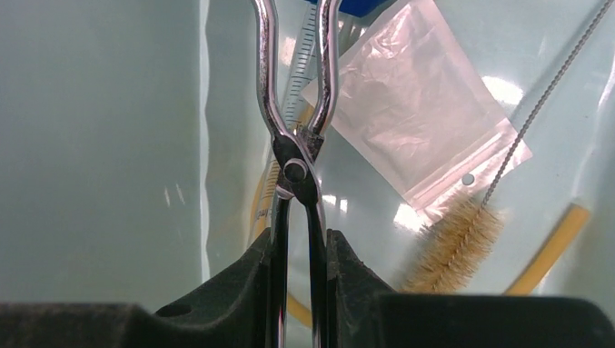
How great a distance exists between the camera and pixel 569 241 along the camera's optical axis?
18.0 centimetres

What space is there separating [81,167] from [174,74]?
82 mm

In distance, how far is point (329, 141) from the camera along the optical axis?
0.190 meters

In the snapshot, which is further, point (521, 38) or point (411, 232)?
point (411, 232)

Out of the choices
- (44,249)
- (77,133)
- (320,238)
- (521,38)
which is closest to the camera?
(320,238)

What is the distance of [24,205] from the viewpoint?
0.244 meters

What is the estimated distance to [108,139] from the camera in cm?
22.0

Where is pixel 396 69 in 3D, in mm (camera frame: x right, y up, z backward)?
(38, 44, -168)

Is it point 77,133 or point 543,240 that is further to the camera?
point 77,133

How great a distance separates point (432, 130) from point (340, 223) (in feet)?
0.212

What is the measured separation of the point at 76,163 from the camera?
0.228 meters

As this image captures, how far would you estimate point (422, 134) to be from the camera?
17.9 centimetres

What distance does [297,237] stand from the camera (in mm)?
206

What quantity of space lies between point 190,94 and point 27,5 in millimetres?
93

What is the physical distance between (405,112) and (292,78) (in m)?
0.053

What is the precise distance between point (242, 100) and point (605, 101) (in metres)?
0.161

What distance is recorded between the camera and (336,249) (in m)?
0.115

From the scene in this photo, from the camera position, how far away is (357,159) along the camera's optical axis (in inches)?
7.49

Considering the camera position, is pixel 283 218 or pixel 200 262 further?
pixel 200 262

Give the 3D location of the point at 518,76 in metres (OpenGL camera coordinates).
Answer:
(0.091, 0.042, -0.168)

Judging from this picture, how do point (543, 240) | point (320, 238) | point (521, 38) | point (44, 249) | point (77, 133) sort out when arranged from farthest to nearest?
point (44, 249) > point (77, 133) > point (543, 240) > point (521, 38) > point (320, 238)

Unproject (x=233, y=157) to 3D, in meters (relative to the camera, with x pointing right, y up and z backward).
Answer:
(-0.036, 0.008, -0.199)

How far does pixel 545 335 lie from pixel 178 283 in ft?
0.778
